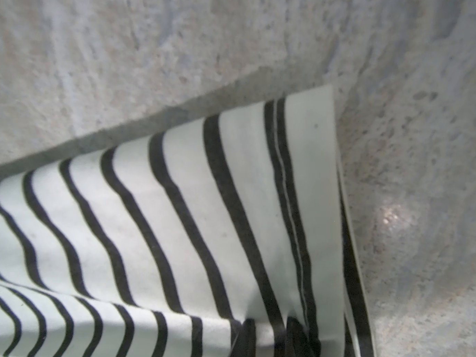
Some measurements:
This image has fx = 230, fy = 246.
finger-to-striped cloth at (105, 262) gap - 7.0 cm
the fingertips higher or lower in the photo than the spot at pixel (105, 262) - lower
